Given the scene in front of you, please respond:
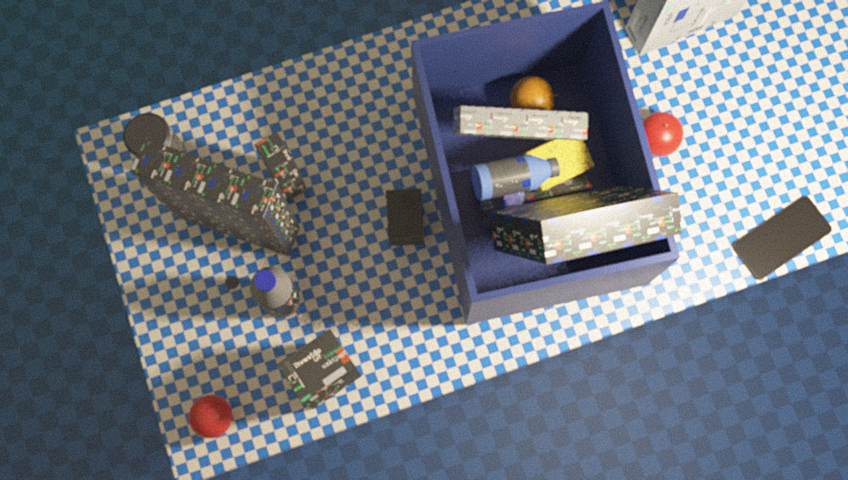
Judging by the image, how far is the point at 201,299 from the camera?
1643 millimetres

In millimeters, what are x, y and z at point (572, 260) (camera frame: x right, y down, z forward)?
(240, 33, 1652)

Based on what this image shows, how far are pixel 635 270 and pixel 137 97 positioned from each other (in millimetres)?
1690

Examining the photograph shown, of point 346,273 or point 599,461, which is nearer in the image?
point 346,273

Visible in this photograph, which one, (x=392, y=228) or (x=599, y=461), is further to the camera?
(x=599, y=461)

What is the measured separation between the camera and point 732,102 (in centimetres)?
171.3

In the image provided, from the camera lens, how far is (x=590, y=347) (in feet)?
8.378

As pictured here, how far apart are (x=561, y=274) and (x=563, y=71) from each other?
0.349 meters

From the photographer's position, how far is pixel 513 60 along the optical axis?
1.641 m

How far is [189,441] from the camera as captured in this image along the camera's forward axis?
1.594 metres

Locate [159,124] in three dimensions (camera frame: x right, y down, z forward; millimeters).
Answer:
(-412, -180, 1593)

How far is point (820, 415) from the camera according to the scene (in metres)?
2.514

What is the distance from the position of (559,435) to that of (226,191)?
1.365m

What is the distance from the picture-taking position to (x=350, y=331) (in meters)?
1.631

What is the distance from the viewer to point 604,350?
2.552 metres

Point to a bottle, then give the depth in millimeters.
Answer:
(275, 292), 1498 millimeters

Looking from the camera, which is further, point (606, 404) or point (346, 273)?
point (606, 404)

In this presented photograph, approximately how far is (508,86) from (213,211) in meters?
0.547
